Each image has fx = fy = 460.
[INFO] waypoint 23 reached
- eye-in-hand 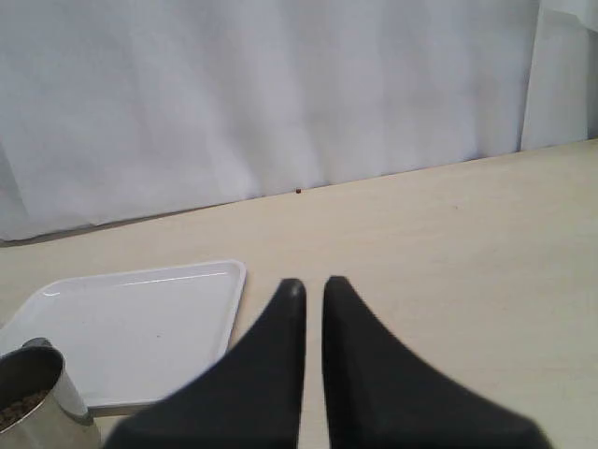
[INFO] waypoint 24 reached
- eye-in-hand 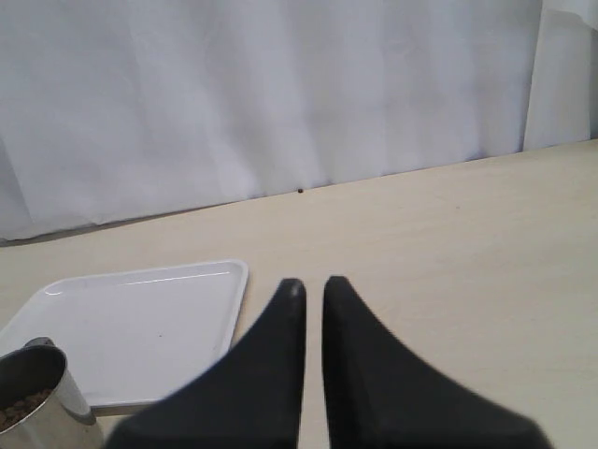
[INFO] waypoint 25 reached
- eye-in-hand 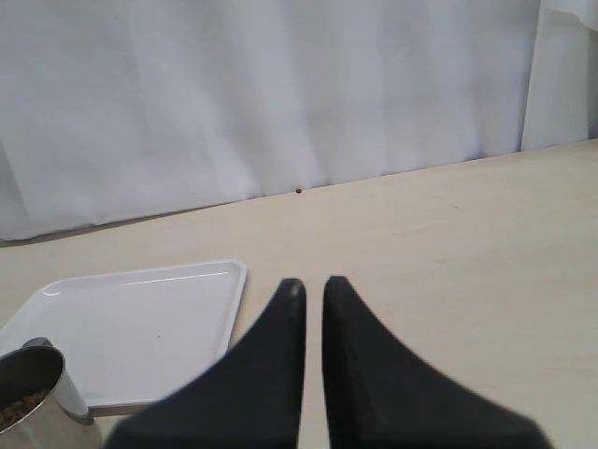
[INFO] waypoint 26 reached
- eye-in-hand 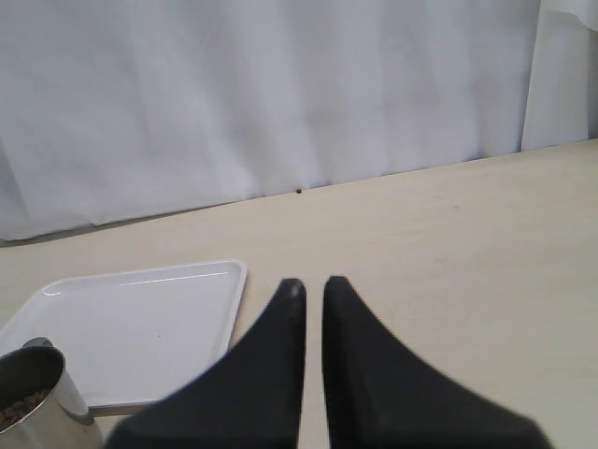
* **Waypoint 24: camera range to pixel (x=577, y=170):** 0.615 meters.
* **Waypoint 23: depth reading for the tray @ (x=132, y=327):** 0.473 meters.
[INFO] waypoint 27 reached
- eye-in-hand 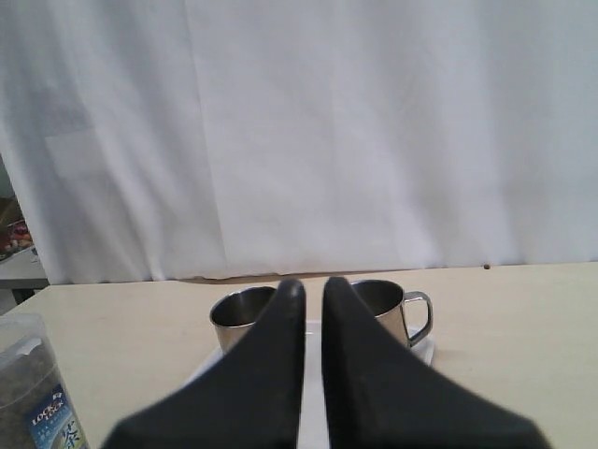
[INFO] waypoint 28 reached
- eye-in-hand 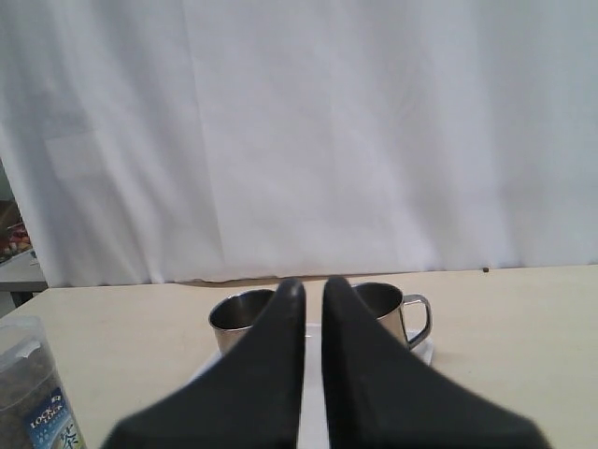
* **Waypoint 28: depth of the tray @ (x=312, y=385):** 0.492 meters.
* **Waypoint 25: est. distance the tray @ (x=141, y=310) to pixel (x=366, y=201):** 0.318 meters.
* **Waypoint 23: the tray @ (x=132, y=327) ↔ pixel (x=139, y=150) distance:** 0.272 meters.
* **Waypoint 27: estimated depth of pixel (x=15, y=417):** 0.340 meters.
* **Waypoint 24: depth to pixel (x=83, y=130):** 0.628 meters.
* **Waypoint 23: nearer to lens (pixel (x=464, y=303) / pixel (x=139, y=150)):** Pixel (x=464, y=303).
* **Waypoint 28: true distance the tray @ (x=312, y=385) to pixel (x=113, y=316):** 0.409 meters.
